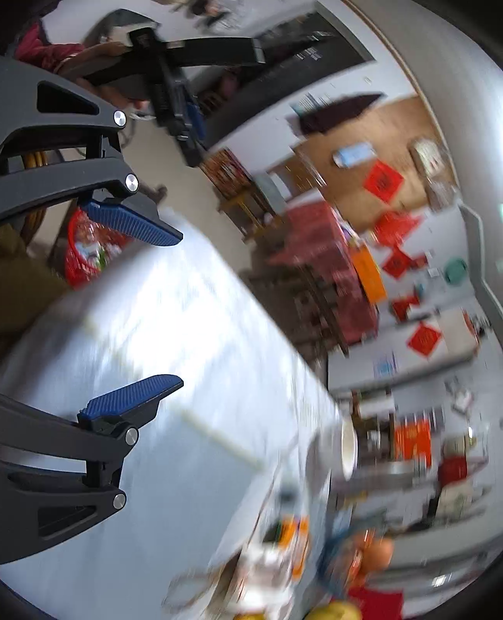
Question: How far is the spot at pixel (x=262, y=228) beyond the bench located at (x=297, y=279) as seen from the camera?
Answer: The gap is 35 centimetres.

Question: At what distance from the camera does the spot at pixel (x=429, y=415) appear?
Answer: Approximately 154 centimetres.

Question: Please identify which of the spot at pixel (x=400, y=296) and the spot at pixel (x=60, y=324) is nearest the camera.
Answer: The spot at pixel (x=60, y=324) is closer.

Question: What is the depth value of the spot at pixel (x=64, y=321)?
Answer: Somewhere near 14 centimetres.

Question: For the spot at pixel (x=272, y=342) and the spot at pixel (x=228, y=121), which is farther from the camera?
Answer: The spot at pixel (x=228, y=121) is more distant.

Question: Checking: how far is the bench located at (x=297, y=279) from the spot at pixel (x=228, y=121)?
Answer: roughly 169 centimetres

